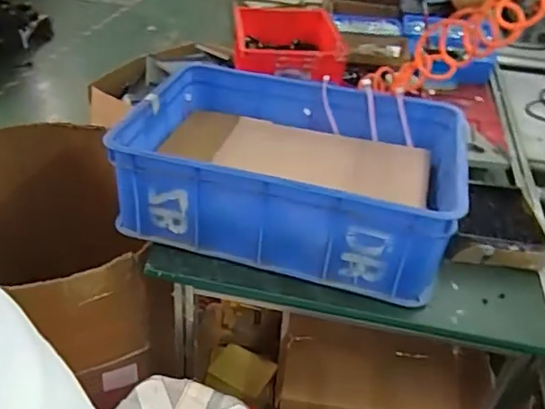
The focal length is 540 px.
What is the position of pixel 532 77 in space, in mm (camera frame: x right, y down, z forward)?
(846, -413, 1884)

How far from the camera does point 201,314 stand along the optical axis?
173.7 centimetres

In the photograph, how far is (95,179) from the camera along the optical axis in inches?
53.87

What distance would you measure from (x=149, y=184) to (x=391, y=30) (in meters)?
1.25

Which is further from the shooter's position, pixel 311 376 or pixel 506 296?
pixel 311 376

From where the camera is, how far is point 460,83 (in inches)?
67.21

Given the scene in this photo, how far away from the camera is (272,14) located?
5.680 feet

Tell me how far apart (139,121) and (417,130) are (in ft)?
1.89

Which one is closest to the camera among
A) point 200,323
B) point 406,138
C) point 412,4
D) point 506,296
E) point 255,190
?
point 255,190

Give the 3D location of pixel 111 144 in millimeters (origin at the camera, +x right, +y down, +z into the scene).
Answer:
(-276, -103, 906)

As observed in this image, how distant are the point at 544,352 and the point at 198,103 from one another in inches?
33.04

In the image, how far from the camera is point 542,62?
2046mm

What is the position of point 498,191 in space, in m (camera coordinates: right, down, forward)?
(0.467, -0.027, 1.180)

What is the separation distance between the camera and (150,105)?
107.3 cm

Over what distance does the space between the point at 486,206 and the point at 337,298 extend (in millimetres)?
418

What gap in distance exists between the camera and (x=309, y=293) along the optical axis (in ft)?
3.10

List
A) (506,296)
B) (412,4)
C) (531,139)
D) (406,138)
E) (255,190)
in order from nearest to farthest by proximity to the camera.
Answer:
(255,190) → (506,296) → (406,138) → (531,139) → (412,4)

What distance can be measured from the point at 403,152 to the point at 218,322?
814 mm

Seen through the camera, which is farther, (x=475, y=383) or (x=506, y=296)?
(x=475, y=383)

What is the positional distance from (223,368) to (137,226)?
2.262 feet

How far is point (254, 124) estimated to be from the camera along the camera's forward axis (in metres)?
1.23

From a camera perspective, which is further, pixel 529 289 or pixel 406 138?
pixel 406 138

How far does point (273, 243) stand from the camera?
953 millimetres
